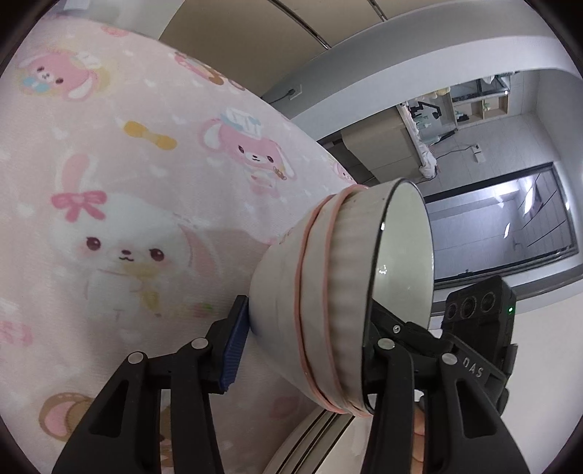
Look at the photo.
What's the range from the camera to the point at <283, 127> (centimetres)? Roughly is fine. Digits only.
22

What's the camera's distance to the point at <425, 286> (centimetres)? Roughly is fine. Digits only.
15

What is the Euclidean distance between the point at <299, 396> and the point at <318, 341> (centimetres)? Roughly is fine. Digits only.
12

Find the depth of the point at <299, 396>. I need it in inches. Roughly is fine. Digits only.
6

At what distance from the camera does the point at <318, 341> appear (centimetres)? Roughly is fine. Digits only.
7

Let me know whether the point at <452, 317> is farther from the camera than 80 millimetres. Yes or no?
yes

